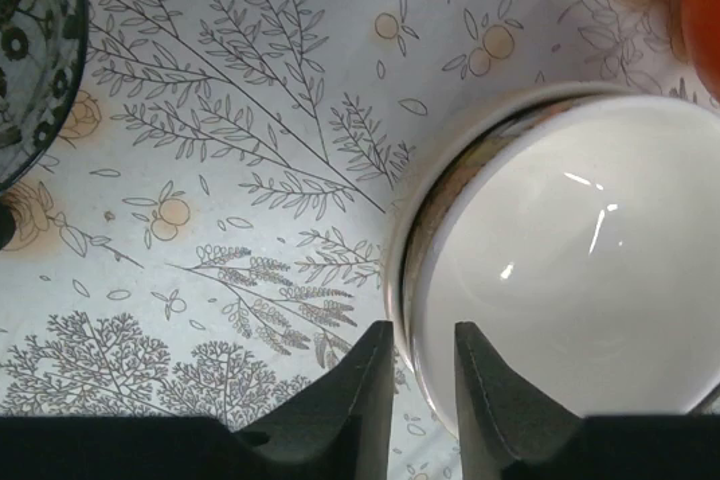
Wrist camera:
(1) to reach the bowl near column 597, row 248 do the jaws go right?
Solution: Yes.
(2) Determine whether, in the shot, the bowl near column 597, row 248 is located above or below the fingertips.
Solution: Above.
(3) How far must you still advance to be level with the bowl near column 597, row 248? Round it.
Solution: 0.05 metres.
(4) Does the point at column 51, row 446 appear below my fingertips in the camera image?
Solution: Yes.
